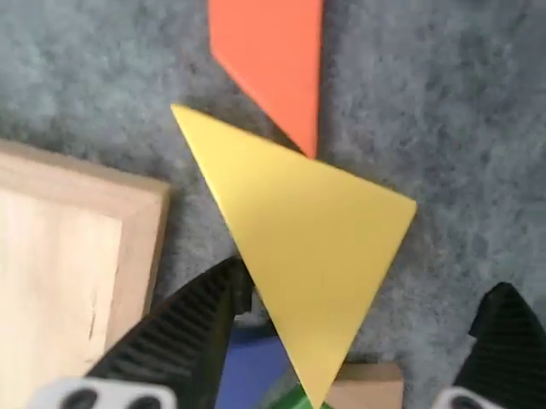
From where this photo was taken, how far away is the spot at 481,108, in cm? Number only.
10.5
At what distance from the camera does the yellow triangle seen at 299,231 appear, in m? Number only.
0.105
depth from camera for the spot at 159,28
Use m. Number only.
0.099
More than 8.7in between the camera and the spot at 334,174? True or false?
false
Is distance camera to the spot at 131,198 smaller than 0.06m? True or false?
false
